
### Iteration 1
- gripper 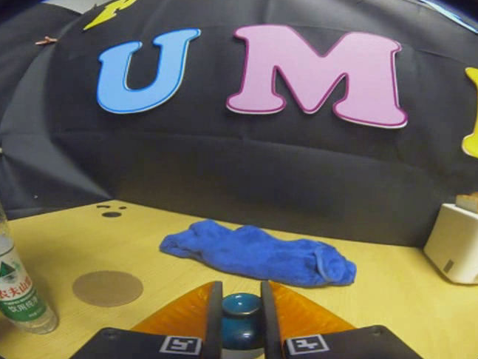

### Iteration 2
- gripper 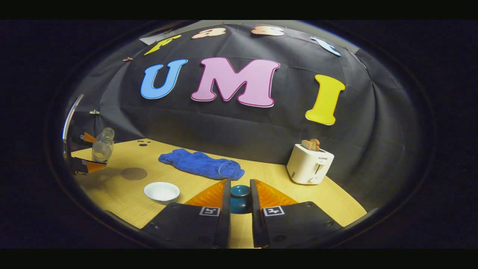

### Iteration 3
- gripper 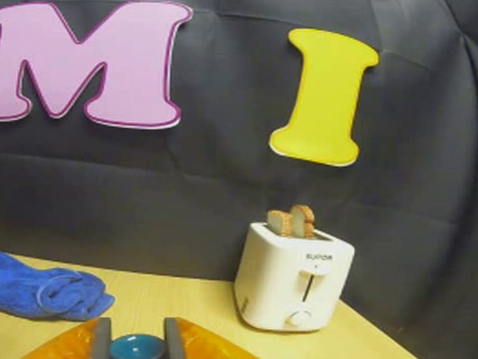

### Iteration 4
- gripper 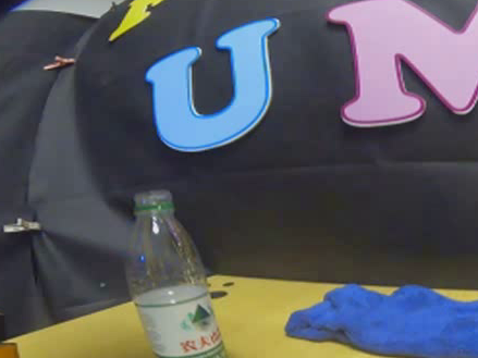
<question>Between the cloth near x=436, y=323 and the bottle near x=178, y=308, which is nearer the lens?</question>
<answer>The bottle.</answer>
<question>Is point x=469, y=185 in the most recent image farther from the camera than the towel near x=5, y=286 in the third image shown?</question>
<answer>Yes.</answer>
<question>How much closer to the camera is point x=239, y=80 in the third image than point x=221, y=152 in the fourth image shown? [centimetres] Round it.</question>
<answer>13cm.</answer>
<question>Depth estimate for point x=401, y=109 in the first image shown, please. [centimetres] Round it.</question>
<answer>35cm.</answer>
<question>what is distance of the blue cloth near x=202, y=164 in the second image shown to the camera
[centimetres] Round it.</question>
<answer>40cm.</answer>
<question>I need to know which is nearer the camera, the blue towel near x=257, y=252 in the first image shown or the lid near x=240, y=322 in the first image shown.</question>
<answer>The lid.</answer>
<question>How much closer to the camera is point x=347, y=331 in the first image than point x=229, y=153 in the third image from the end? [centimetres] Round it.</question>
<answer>49cm.</answer>
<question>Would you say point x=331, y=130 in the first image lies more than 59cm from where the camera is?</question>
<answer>No.</answer>
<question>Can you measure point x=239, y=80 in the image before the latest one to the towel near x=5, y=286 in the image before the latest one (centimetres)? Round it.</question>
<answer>50cm.</answer>
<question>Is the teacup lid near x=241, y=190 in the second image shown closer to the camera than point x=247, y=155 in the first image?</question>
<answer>Yes.</answer>
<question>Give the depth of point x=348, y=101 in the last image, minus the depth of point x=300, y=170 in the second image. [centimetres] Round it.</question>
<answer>11cm.</answer>
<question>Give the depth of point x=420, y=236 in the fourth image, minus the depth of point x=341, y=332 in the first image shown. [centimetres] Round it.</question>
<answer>35cm.</answer>
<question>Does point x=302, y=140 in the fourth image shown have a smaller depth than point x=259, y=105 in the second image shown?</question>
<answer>No.</answer>
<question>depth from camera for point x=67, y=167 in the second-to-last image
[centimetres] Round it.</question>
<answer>45cm.</answer>
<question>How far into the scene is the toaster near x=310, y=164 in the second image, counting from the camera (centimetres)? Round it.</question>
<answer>32cm.</answer>
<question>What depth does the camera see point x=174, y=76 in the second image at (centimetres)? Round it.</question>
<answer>40cm.</answer>
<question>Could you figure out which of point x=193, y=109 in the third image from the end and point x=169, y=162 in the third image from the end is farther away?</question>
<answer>Point x=193, y=109 in the third image from the end.</answer>
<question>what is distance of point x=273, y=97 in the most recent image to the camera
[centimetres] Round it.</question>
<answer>53cm.</answer>
